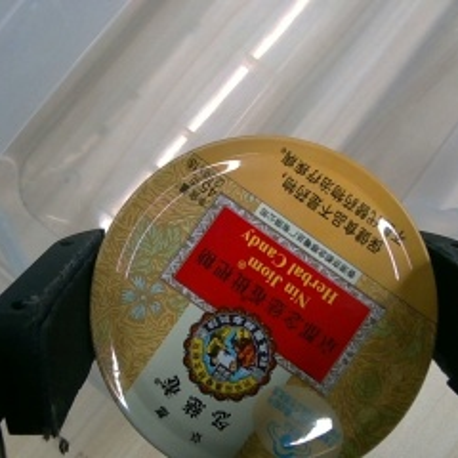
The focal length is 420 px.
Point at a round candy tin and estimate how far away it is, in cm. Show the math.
Pixel: (262, 313)
Edge pixels: (92, 296), (434, 296)
Size in the image = 434 - 92 = 342 px
Physical size ≈ 6.6 cm
Depth = focal length * physical size / size in the image = 420 * 6.6 / 342 = 8.1 cm
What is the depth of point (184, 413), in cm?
7.8
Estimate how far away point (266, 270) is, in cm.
7.9
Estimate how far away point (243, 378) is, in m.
0.078
